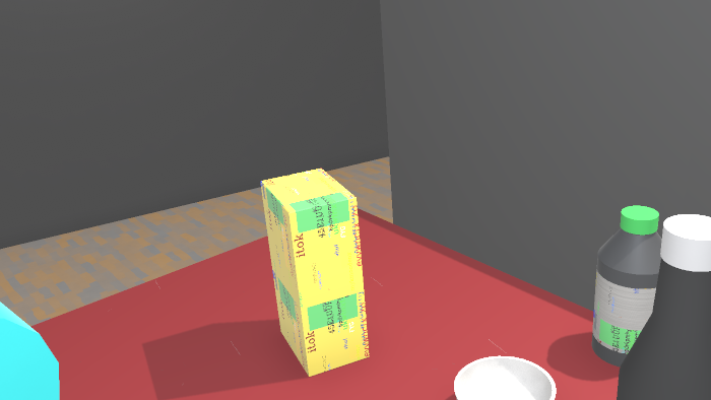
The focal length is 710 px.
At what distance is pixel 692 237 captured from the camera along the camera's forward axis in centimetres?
33.1

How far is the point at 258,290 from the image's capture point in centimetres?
78.1

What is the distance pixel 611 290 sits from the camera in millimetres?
586

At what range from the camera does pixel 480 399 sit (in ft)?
1.894

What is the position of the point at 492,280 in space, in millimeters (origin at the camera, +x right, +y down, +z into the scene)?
(148, 88, 760)

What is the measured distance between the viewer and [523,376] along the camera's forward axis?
0.582 metres

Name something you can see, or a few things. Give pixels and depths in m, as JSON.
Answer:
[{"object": "box", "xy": [317, 268], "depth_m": 0.597}, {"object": "bottle", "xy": [626, 283], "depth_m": 0.574}]

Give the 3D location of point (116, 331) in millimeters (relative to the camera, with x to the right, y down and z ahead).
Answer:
(-241, 133, 729)

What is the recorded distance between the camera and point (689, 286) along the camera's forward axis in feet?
1.112

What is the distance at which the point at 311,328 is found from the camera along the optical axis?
615mm

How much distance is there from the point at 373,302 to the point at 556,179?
250 millimetres

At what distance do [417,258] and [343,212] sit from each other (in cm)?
25.3

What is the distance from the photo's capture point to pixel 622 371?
1.256 ft
